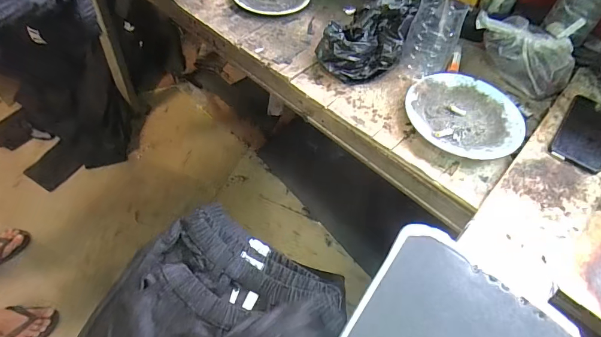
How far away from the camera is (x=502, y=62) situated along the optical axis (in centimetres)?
71.2

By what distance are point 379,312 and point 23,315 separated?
117.8cm

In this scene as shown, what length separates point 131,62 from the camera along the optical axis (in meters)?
1.652

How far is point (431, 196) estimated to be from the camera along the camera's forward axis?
620mm

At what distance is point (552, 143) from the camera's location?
612mm

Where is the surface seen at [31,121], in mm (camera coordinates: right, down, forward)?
(-1086, -190, 1514)

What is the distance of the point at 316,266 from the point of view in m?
1.324

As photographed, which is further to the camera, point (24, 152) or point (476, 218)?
point (24, 152)

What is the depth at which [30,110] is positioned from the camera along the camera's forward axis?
4.999 ft

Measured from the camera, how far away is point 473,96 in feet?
2.205

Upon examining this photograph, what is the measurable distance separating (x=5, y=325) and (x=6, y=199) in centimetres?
49.1

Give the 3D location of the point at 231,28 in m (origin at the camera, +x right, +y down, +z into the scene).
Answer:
(-0.140, -0.285, 0.762)

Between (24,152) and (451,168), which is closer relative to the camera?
(451,168)

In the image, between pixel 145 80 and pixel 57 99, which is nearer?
pixel 57 99

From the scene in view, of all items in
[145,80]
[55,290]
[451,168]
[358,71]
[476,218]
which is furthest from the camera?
[145,80]

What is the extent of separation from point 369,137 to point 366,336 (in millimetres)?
317

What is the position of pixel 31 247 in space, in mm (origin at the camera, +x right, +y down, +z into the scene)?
(-906, 265, 1264)

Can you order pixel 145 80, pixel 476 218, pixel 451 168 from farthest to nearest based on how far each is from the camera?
pixel 145 80
pixel 451 168
pixel 476 218

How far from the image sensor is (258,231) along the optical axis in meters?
1.370

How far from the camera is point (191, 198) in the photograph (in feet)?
4.636

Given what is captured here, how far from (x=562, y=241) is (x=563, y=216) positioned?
0.138 ft

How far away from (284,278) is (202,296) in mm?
143

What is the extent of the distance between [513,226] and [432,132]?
18.1 centimetres
